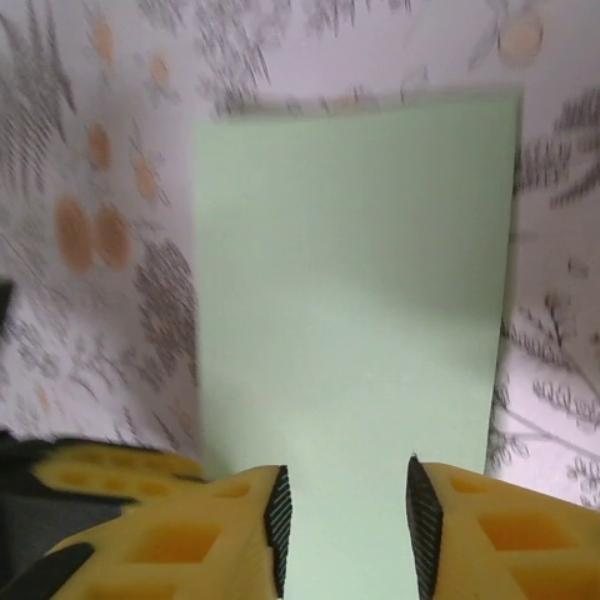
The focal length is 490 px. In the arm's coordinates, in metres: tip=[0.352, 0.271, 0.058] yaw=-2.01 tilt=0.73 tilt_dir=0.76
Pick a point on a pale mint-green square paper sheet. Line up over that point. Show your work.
Pale mint-green square paper sheet: pixel (354, 231)
Going straight down, the gripper lands at: (458, 409)
Gap right in the picture ≈ -0.032 m
Gap up in the picture ≈ 0.045 m
Picture right, in the arm's axes = (cos(yaw), sin(yaw)) = (cos(-2.01), sin(-2.01)) = (-0.425, -0.905)
Picture up, in the arm's axes = (-sin(yaw), cos(yaw)) = (0.905, -0.425)
Move = gap right × picture right + gap up × picture up = -0.032 × (-0.425, -0.905) + 0.045 × (0.905, -0.425) = (0.054, 0.010) m
New position = tip + move = (0.352, 0.271) + (0.054, 0.010) = (0.406, 0.281) m
Distance to move = √(0.054² + 0.010²) = 0.055 m
Lined up to begin with (within 0.02 m)? 0.055 ≥ 0.02, so no
